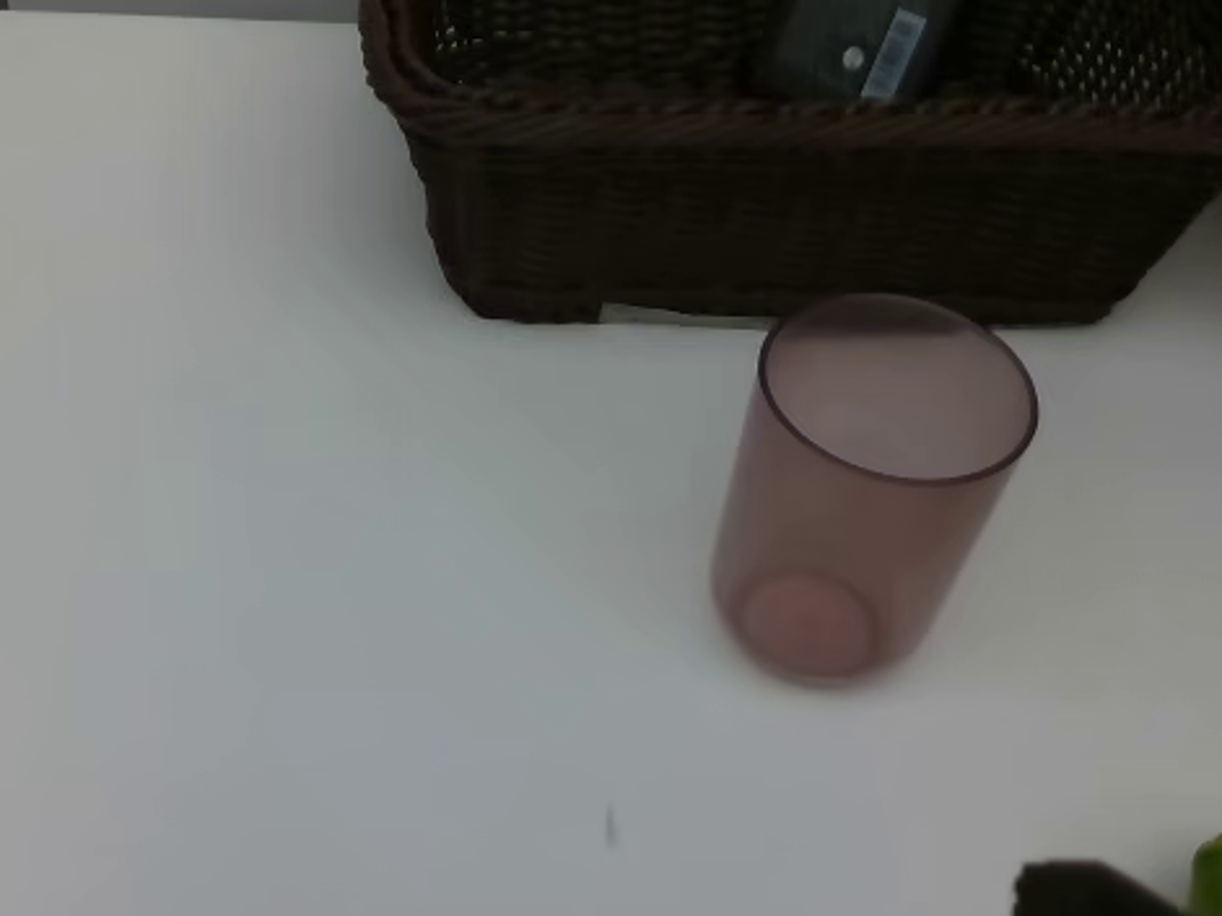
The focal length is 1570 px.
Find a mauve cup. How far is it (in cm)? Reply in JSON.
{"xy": [888, 426], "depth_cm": 42.4}
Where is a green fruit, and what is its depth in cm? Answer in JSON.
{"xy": [1218, 867], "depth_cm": 38.9}
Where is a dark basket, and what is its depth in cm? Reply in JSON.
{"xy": [561, 50], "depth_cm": 63.2}
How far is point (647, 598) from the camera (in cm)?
46.4
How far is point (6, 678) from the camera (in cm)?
43.4
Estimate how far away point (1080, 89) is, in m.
0.591
